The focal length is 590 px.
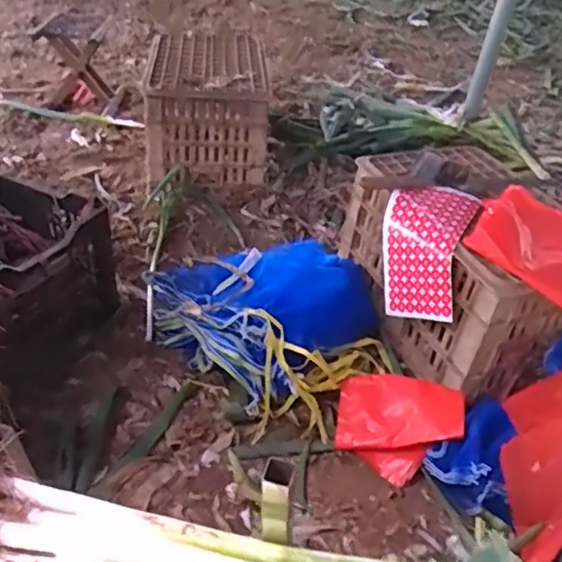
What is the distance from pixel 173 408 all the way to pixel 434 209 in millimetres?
600

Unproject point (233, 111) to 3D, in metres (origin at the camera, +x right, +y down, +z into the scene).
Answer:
(-0.123, -0.435, 1.523)

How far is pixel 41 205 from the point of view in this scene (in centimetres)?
124.0

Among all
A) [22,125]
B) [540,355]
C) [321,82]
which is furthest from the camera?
[321,82]

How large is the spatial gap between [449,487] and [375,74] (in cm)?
193.1

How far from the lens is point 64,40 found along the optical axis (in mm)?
1853

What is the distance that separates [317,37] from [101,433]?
86.84 inches

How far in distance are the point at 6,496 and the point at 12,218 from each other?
2.400 feet

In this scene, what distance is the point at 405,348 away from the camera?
120.8 centimetres

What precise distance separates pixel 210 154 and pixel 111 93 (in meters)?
0.749

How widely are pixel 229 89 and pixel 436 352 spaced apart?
33.04 inches

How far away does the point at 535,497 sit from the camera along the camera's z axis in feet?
2.924

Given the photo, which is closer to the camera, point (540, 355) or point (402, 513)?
point (402, 513)

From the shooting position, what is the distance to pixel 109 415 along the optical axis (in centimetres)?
105.7

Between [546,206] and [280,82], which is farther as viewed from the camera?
[280,82]

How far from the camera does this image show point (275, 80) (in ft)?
7.493

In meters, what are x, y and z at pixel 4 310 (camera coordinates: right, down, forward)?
(-0.443, 0.048, 0.948)

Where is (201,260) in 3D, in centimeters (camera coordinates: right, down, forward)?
(-19.2, -5.0, 143.5)

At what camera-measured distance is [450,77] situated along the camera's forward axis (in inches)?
103.57

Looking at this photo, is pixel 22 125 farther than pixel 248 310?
Yes

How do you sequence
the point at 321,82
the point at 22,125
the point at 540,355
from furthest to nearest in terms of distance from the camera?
the point at 321,82, the point at 22,125, the point at 540,355

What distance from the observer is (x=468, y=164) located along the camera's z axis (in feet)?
4.253

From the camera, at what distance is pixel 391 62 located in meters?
2.623
